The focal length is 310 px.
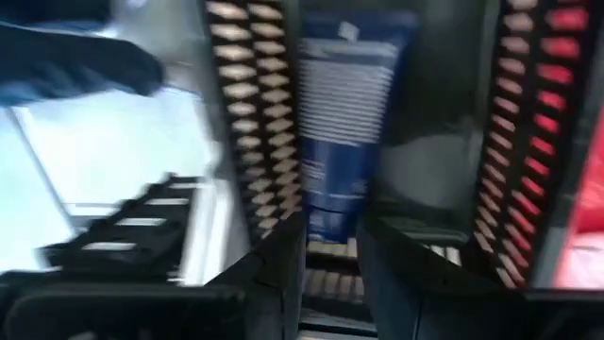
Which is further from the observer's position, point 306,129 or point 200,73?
point 306,129

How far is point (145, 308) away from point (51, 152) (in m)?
1.804

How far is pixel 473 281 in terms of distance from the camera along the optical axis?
6.0 centimetres

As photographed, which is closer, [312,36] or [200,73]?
[200,73]

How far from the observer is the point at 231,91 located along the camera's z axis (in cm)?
11.4

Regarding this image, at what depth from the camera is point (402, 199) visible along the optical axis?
0.500 feet

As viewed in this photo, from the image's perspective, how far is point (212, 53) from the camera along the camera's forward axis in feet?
0.340

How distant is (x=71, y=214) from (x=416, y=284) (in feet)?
6.360

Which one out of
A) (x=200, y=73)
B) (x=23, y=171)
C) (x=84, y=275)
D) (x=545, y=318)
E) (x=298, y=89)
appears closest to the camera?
(x=545, y=318)

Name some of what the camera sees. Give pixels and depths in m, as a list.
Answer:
- blue tube (340, 113): 0.129 m

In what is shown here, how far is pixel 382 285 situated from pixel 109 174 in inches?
62.15

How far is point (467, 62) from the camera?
4.81 inches

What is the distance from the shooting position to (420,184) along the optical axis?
0.147 metres

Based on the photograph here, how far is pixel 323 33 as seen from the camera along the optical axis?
0.127 metres

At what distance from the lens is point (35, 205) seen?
1.604 metres

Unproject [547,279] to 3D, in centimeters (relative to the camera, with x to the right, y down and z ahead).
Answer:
(7.9, 3.4, 9.7)

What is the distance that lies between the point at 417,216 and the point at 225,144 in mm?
101

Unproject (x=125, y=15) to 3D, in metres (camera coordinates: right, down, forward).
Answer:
(-0.581, -0.510, 0.993)
